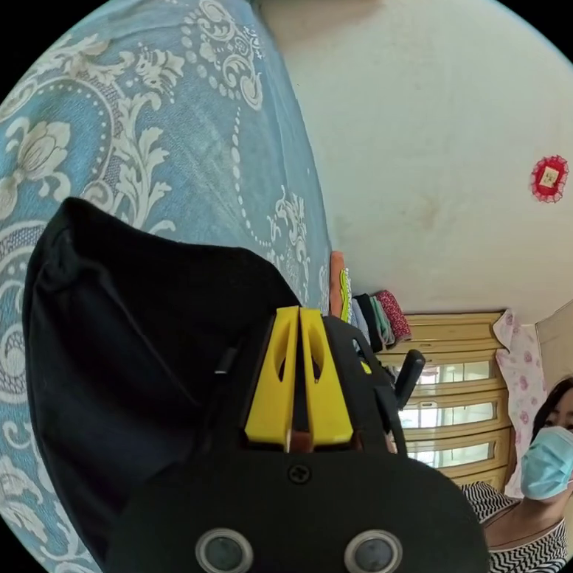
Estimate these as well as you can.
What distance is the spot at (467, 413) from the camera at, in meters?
About 1.125 meters
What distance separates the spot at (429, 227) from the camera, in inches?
About 34.2 inches
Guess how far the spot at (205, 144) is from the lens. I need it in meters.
About 0.179 meters
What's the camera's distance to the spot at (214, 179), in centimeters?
About 19.7 centimeters
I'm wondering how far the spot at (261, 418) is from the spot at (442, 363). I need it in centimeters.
About 200.8 centimeters
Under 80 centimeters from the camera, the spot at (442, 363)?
No
